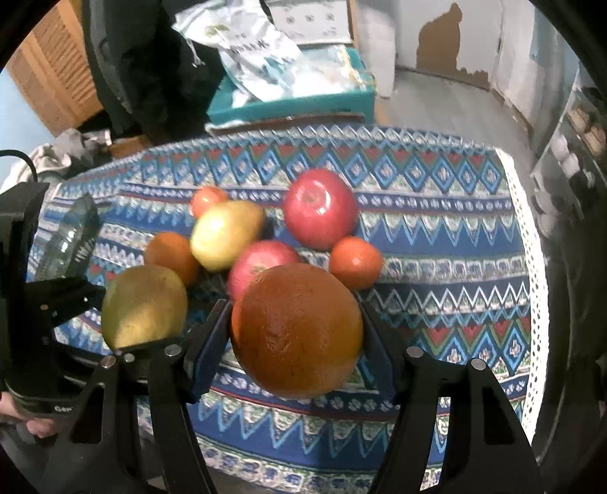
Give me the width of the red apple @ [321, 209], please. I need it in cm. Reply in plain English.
To grasp the red apple @ [321, 209], the gripper must open about 6.7 centimeters.

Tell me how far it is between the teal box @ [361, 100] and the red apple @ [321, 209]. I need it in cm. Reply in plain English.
distance from the teal box @ [361, 100] to the red apple @ [321, 209] is roughly 33.0 centimeters

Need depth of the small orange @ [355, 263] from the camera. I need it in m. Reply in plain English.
The z-distance from the camera to the small orange @ [355, 263] is 0.184 meters.

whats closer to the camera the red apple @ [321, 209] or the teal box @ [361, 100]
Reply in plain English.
Between the red apple @ [321, 209] and the teal box @ [361, 100], the one closer to the camera is the red apple.

